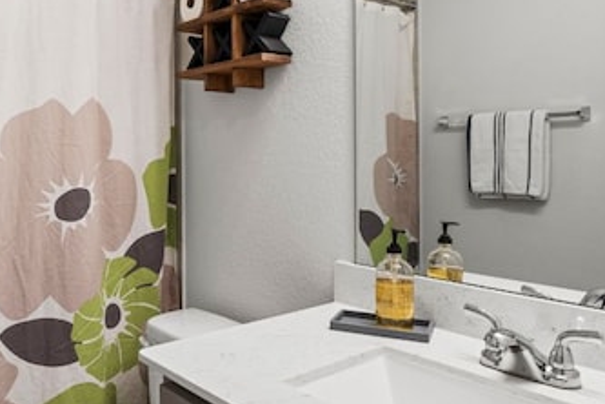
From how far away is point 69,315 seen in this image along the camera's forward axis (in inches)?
63.7

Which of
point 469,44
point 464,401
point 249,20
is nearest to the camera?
point 464,401

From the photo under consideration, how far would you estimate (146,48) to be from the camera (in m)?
1.73

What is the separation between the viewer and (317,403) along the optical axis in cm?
85

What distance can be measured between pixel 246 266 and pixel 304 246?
26 cm

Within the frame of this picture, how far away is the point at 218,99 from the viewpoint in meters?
1.71

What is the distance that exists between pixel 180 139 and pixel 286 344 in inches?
39.4

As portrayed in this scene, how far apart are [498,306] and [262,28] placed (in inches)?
32.7

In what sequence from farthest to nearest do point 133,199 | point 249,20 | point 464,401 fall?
point 133,199
point 249,20
point 464,401

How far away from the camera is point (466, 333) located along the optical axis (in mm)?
1178

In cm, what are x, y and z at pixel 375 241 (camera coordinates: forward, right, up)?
(135, 16, -9)

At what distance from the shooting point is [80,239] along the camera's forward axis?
1611 millimetres

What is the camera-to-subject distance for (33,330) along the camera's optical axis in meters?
1.55

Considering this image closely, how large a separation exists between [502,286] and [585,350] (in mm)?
171

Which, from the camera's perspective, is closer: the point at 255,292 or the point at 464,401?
the point at 464,401

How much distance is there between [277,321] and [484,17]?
75 cm

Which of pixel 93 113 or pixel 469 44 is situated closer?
pixel 469 44

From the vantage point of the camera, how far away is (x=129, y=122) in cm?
170

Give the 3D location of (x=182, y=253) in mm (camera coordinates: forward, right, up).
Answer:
(1896, -421, -177)

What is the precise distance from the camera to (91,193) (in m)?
1.63

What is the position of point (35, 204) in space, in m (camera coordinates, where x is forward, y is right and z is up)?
(1.52, -0.78, -0.01)

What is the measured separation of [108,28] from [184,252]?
784mm

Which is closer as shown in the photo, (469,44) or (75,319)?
(469,44)
